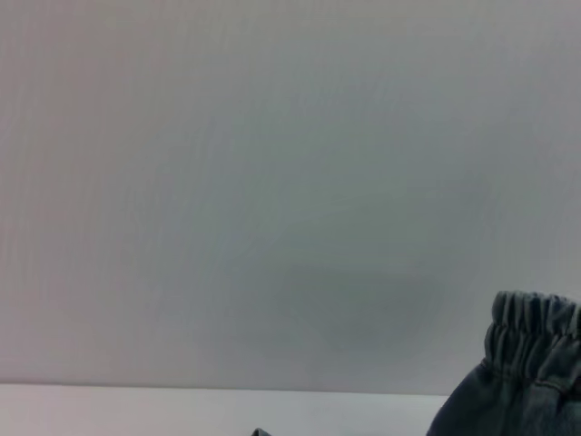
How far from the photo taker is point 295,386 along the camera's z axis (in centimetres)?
43.1

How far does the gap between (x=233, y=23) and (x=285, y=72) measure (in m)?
0.040

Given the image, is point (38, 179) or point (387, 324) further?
point (387, 324)

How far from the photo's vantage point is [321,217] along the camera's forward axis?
1.207 ft

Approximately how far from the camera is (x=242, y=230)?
1.171ft

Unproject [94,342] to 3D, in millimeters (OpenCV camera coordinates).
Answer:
(-125, 81, 367)

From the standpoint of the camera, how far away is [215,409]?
392mm

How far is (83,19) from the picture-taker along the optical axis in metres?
0.276

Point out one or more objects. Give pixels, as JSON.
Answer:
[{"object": "gathered waist", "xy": [536, 322]}]

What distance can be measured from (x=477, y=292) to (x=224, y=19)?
0.926 feet

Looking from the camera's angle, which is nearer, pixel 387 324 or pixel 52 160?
pixel 52 160

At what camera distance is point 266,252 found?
369 mm

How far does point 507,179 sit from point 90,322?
0.981 ft

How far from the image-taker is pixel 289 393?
0.429m

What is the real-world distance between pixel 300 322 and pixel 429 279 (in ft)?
0.338

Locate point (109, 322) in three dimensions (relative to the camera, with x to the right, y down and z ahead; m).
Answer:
(-0.114, 0.066, 0.363)

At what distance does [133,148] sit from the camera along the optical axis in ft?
1.029
